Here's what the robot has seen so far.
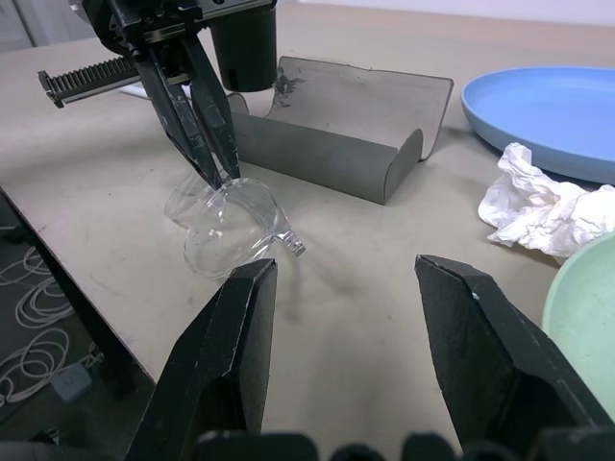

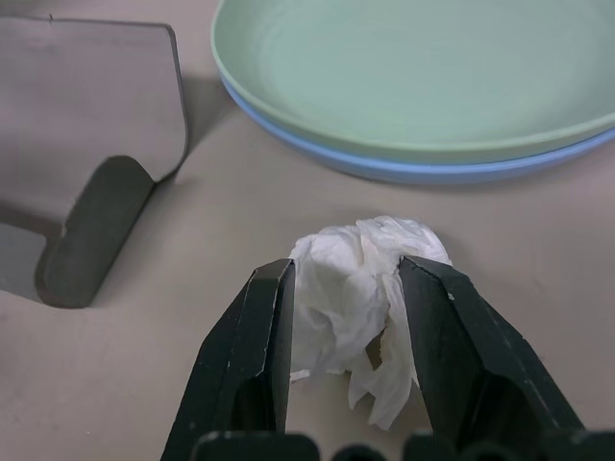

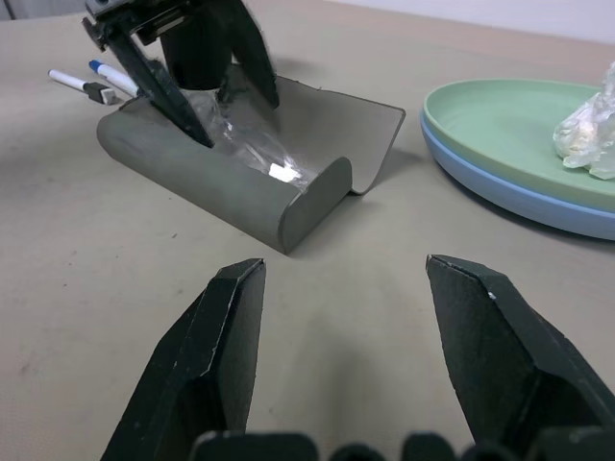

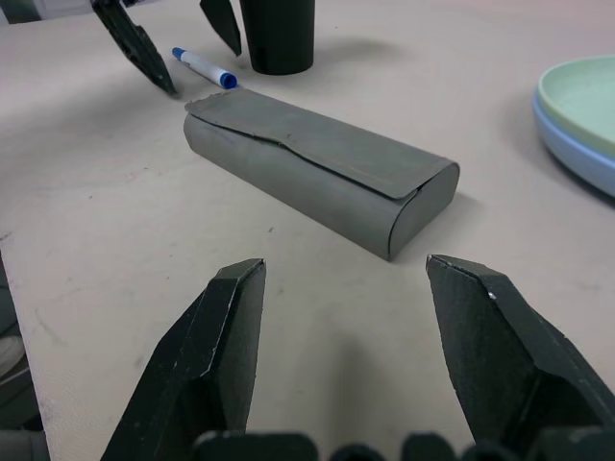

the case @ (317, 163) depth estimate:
165 millimetres.
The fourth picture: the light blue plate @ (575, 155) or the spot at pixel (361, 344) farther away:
The light blue plate @ (575, 155).
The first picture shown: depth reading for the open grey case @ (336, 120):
294 millimetres.
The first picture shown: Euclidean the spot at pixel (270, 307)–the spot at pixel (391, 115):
211 millimetres.
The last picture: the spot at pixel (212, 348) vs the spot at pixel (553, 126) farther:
The spot at pixel (553, 126).
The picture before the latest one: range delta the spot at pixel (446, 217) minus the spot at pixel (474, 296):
117 millimetres.
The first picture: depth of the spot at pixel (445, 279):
84 millimetres.
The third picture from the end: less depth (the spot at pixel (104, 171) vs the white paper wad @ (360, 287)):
The white paper wad @ (360, 287).
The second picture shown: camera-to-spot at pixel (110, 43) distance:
147 millimetres.
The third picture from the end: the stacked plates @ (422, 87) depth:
160 millimetres.
